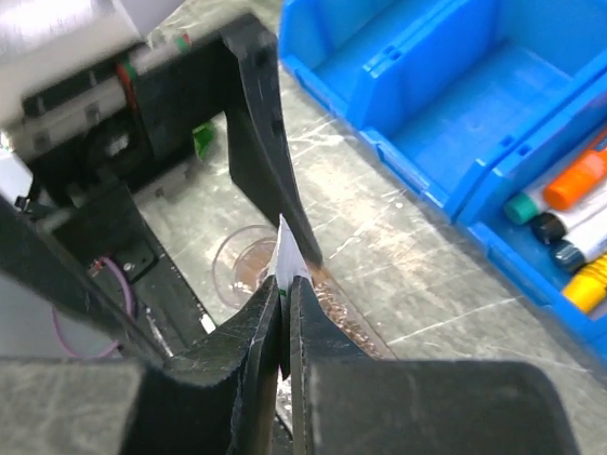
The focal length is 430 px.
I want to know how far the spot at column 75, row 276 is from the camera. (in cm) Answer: 16.3 centimeters.
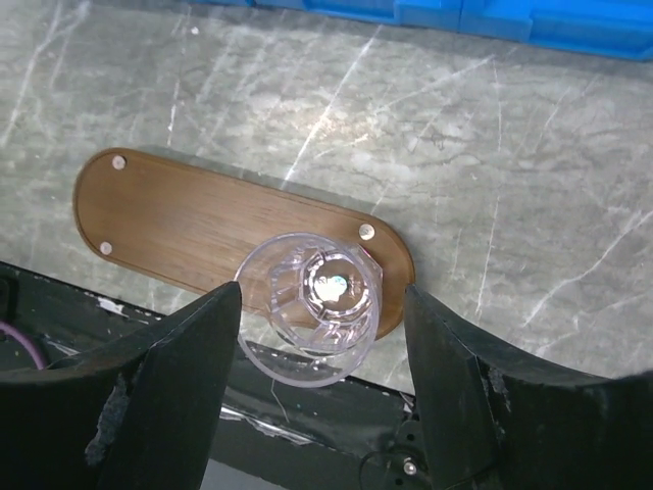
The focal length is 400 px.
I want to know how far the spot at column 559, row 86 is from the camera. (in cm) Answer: 27.7 centimeters.
